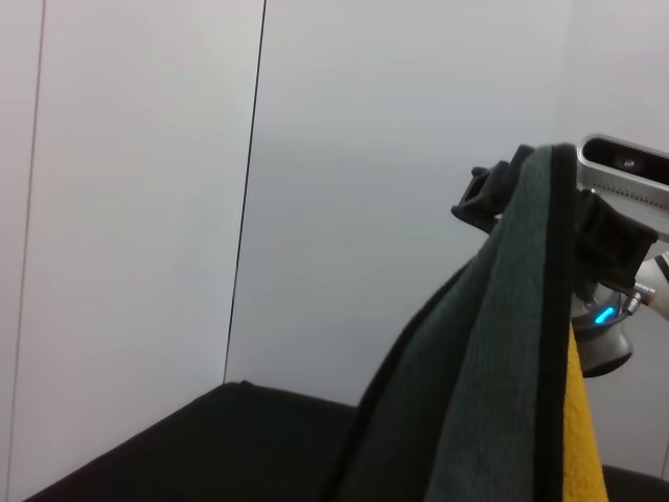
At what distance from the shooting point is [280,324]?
87.7cm

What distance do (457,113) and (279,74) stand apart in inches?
9.39

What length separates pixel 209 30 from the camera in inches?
28.52

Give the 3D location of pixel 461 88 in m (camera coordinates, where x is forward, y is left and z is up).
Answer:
(0.807, -0.169, 0.209)

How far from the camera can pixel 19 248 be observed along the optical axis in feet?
1.66

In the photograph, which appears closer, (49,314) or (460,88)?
(49,314)

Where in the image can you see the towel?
[502, 366]

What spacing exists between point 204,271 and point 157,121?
0.21m

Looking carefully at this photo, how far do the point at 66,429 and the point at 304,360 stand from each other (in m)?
0.35

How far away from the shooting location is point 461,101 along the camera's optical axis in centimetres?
80.9

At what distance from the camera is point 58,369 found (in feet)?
1.87

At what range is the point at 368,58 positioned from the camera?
82.6 cm

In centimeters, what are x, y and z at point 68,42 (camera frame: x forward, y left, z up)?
(52.2, 21.0, 17.2)

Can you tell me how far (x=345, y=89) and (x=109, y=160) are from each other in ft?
1.16

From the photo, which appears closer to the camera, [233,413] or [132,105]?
[132,105]

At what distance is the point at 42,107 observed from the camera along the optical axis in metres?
0.51

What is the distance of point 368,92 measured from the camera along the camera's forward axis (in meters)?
0.83
